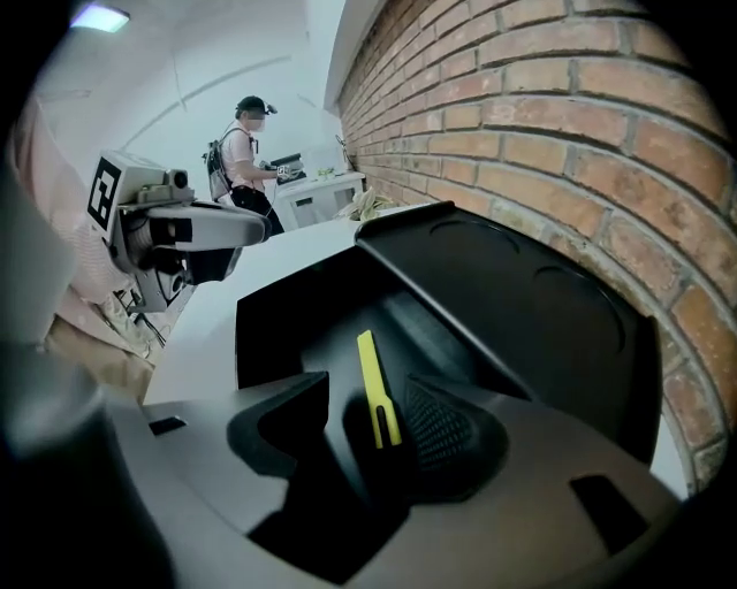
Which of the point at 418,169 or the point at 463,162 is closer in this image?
the point at 463,162

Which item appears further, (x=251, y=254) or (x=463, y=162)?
(x=251, y=254)

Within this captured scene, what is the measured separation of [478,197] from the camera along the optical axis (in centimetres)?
28.8

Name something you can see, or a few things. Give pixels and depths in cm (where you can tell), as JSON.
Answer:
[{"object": "knife", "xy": [374, 385], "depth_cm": 11.8}, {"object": "person", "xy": [242, 155]}]

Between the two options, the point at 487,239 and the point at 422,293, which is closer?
the point at 422,293

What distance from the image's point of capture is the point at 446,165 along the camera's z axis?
33.9cm

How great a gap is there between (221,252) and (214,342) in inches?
5.81

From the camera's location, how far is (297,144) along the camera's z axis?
1.353 metres

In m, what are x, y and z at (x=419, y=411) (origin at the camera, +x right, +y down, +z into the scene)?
(0.026, 0.065, 0.081)

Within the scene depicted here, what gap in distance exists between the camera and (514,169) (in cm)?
19.1

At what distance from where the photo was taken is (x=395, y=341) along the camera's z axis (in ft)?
0.494

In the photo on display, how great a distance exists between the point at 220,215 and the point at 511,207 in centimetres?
38.0

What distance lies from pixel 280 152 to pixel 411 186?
1701 mm

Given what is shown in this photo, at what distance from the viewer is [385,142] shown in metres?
0.594

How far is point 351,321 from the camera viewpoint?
0.560 ft

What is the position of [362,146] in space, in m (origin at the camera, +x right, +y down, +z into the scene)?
(-0.053, -0.911, 0.899)

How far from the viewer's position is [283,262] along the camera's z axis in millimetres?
308

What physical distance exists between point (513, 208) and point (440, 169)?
230 mm
